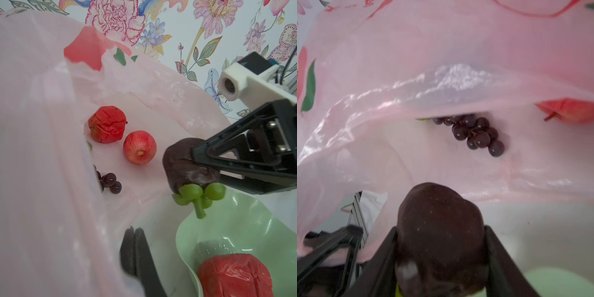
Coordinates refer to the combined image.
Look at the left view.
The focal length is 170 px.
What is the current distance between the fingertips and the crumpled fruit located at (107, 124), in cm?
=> 23.3
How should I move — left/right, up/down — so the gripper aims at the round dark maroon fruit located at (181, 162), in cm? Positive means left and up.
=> (-4.7, 0.1)
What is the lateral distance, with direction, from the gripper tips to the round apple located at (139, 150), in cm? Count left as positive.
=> -1.1
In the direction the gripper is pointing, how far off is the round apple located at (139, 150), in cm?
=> 20.1
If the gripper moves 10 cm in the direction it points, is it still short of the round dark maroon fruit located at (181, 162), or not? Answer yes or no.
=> no
